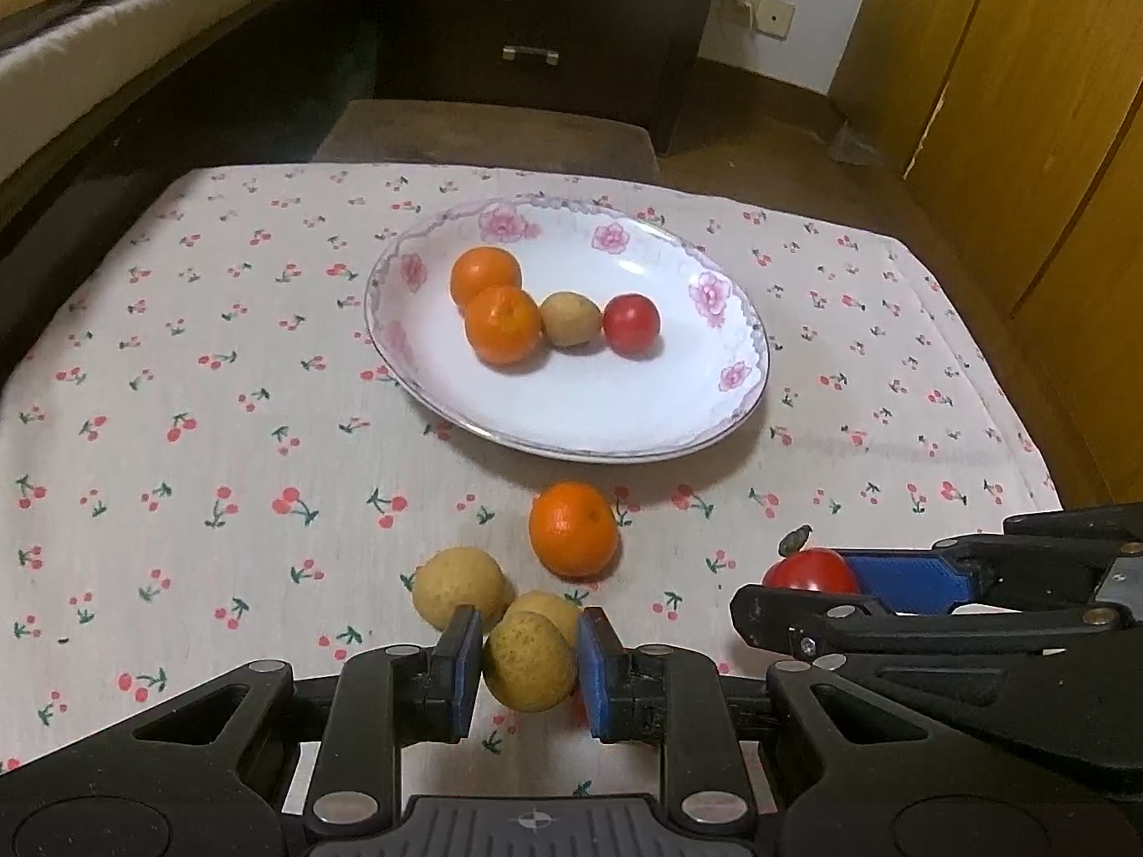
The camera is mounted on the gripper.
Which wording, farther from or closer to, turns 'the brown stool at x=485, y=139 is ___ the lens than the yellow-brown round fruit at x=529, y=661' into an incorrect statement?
closer to

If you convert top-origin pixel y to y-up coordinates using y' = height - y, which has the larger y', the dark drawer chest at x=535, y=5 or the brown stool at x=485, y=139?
the dark drawer chest

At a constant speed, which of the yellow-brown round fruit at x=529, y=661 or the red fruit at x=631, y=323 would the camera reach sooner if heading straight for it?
the yellow-brown round fruit

